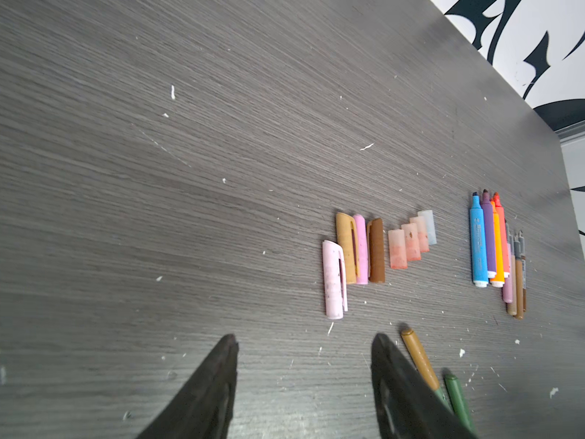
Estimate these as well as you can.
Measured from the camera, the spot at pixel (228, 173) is 18.6 centimeters away.
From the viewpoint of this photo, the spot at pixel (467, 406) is 26.3 centimeters away.
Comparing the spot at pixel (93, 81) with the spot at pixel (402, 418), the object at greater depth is the spot at pixel (93, 81).
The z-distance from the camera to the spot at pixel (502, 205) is 39.2 centimeters.
